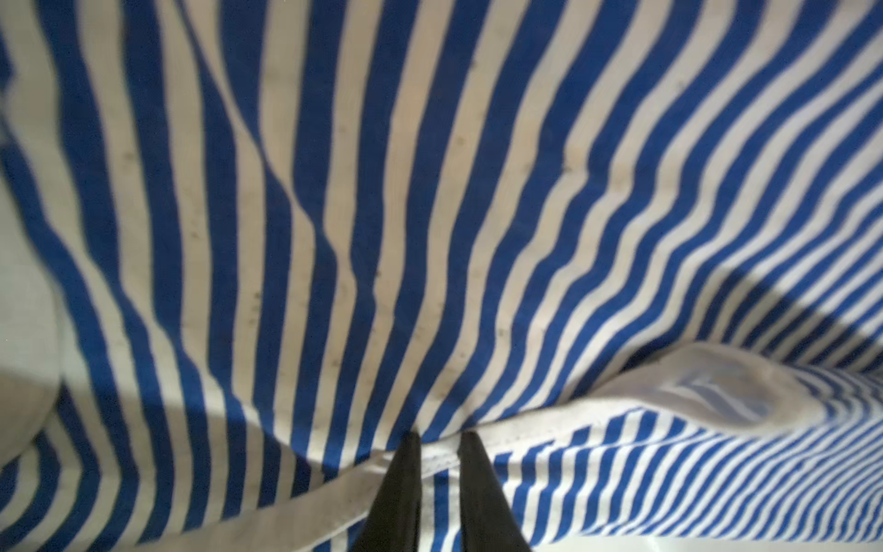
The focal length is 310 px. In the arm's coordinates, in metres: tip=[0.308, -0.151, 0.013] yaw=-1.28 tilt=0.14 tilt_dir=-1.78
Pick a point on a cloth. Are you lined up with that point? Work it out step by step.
Cloth: at (372, 219)
Spot straight below the gripper: (438, 430)
Offset right in the image ≈ -0.015 m
Offset up in the image ≈ 0.065 m
Image right, in the arm's axes = (cos(yaw), sin(yaw)) = (cos(-1.28), sin(-1.28)) = (0.287, -0.958)
Image up, in the arm's axes = (-sin(yaw), cos(yaw)) = (0.958, 0.287)
Move = offset right × image right + offset up × image up = -0.015 × (0.287, -0.958) + 0.065 × (0.958, 0.287) = (0.058, 0.033) m
Target = tip + move = (0.308, -0.151) + (0.058, 0.033) = (0.366, -0.118) m
Distance to move = √(0.058² + 0.033²) = 0.067 m
Lined up (within 0.02 m)? 0.067 ≥ 0.02, so no
